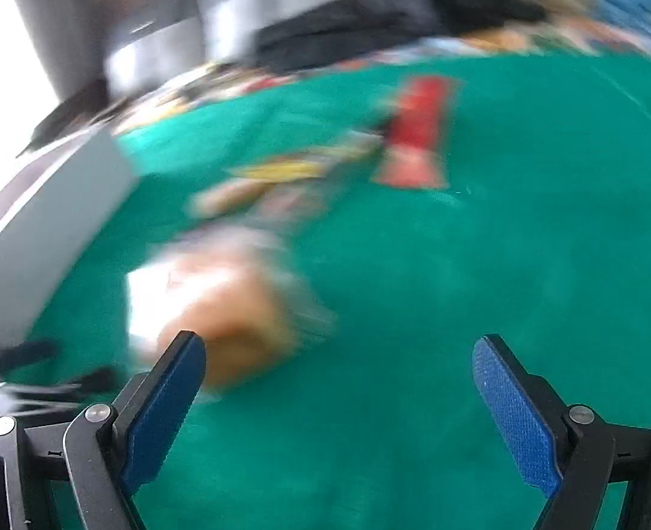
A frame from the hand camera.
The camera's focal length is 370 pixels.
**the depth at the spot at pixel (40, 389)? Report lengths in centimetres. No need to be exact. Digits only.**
18

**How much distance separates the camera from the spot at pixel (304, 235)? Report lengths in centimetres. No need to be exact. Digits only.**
28

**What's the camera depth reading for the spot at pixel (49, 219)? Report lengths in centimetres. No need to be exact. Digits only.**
36

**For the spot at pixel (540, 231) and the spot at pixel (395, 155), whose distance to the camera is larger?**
spot at pixel (395, 155)

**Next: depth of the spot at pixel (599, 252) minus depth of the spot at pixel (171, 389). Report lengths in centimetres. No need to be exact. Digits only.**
10

